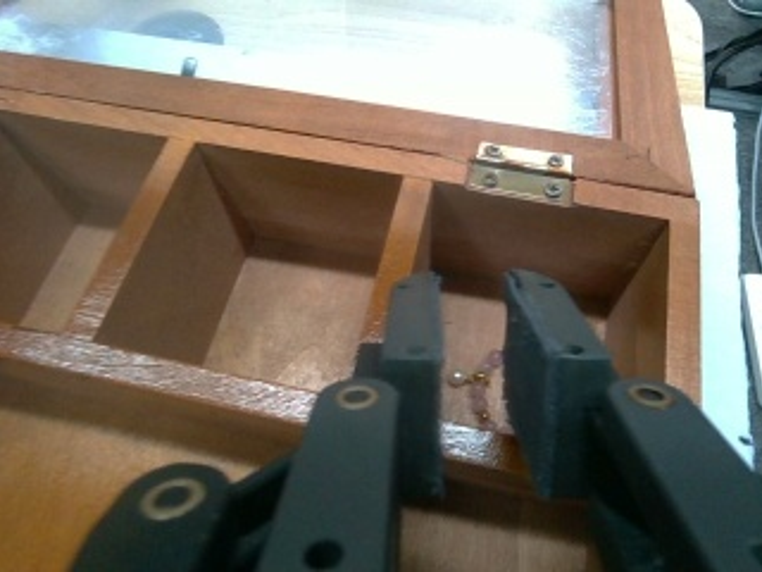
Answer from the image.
- longest extent of the little brass hinge at column 525, row 172 (meters): 0.026
- the wooden box camera distance (meters): 0.134
